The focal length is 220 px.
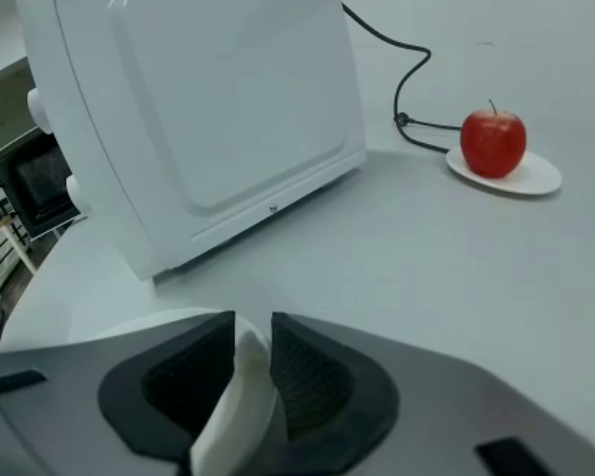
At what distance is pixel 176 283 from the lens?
0.588 feet

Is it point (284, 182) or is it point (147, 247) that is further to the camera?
point (284, 182)

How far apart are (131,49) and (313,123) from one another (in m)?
0.165

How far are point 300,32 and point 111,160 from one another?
0.192 metres

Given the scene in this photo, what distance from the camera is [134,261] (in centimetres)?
14.2

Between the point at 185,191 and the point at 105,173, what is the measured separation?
58 millimetres

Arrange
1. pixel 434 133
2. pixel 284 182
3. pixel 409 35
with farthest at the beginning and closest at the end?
1. pixel 409 35
2. pixel 434 133
3. pixel 284 182

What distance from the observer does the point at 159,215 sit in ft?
0.460

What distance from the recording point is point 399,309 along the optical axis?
5.17 inches

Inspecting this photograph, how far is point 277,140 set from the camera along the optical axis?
0.178 meters

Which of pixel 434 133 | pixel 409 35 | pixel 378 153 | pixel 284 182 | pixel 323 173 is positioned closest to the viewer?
pixel 284 182

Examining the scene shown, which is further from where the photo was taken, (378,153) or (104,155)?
(378,153)

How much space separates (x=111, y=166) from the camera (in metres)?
0.106

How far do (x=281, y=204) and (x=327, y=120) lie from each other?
0.327ft

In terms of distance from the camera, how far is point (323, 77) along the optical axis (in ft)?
0.596

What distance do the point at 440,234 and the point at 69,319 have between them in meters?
0.368

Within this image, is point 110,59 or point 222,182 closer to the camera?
point 110,59

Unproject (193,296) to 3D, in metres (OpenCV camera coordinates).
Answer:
(-0.083, 0.050, 0.164)

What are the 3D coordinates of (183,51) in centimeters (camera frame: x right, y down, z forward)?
(-7.2, -12.5, 10.1)

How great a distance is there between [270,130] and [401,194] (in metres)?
0.157

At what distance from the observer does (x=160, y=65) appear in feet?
0.316

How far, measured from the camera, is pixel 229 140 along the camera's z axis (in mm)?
151

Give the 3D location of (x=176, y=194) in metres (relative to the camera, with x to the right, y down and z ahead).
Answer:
(-0.089, -0.031, 0.142)
